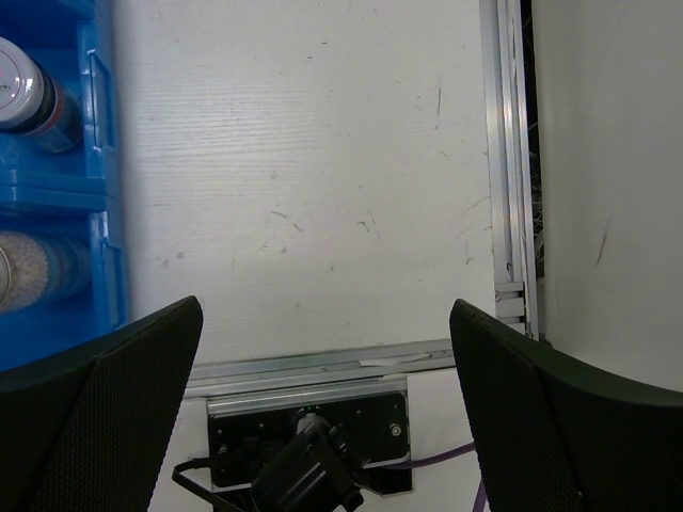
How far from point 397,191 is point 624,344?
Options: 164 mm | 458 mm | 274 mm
274 mm
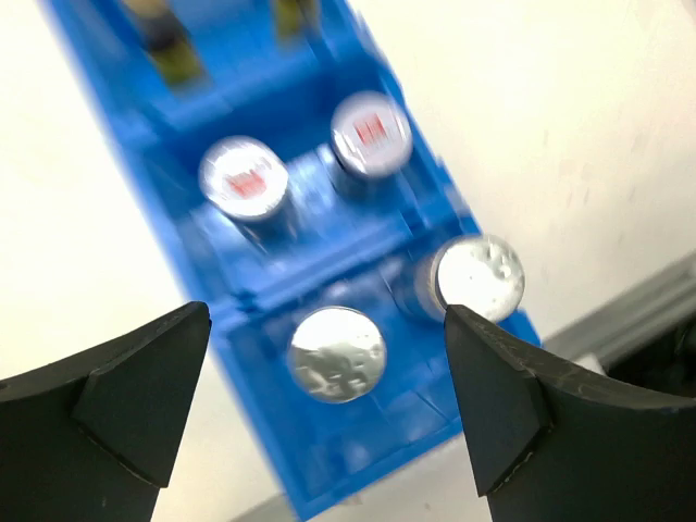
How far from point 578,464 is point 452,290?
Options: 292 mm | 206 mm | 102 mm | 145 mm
206 mm
